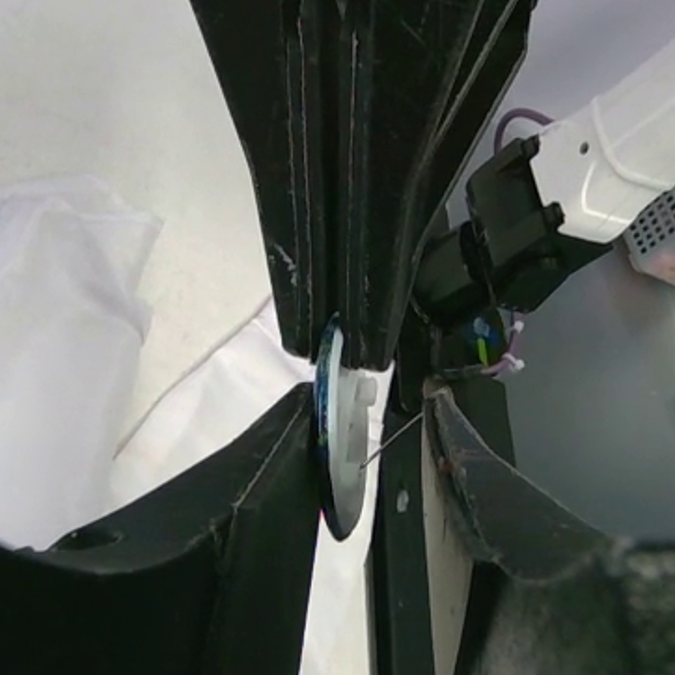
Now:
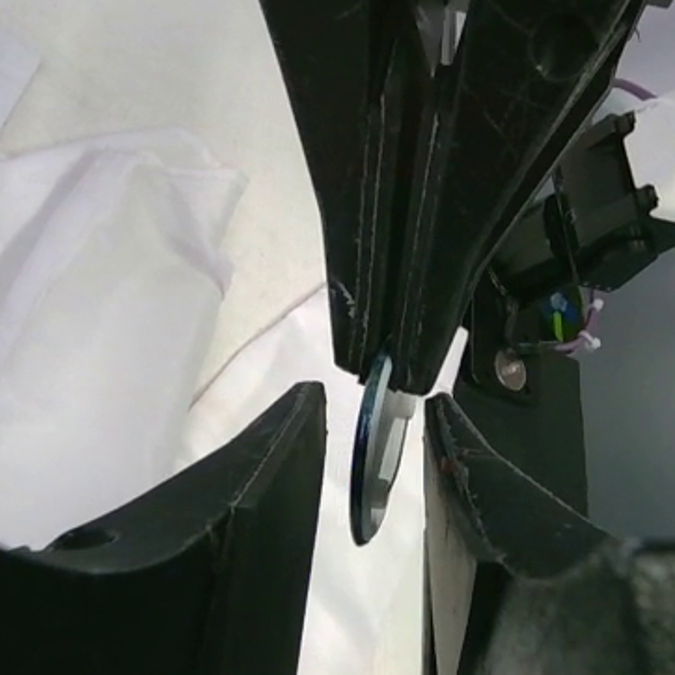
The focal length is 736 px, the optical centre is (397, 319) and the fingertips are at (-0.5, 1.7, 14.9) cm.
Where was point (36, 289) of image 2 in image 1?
out of view
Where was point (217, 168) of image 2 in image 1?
[129, 212]
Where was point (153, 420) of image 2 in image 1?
[76, 473]
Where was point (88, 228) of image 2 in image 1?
out of view
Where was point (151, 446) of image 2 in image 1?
[76, 500]
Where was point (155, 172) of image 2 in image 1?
[65, 218]
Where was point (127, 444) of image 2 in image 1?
[49, 500]
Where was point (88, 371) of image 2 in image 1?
[3, 428]
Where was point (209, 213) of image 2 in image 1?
[124, 257]
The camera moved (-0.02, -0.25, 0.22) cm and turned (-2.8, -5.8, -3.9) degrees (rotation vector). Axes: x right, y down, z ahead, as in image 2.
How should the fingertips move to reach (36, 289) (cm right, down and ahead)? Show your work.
Match in image 1: out of view, so can't triangulate
Depth by eye ≈ 28.0 cm
Right of the camera ≈ -13.9 cm
Down from the camera ≈ -1.1 cm
Offset = (right, down, depth) − fingertips = (-13.9, -1.1, 28.0) − (-0.5, 1.7, 14.9) = (-13.4, -2.8, 13.1) cm
Is that point where the fingertips would close? no
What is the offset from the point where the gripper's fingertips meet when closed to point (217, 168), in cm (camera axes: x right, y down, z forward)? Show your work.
Match in image 1: (129, 212)
Lens distortion: small
Without the rotation = (129, 212) rotated by (2.8, 5.8, 3.9) degrees = (217, 164)
Parallax in y = 164 − 168 = -4 px, too small to triangulate
Depth by eye ≈ 38.2 cm
Right of the camera = (x − centre x) × depth / focal length = (217 − 397) × 38.2 / 736 = -9.3 cm
Down from the camera = (y − centre y) × depth / focal length = (168 − 319) × 38.2 / 736 = -7.8 cm
Offset = (right, down, depth) − fingertips = (-9.3, -7.8, 38.2) − (-0.5, 1.7, 14.9) = (-8.8, -9.5, 23.3) cm
Is that point where the fingertips would close? no
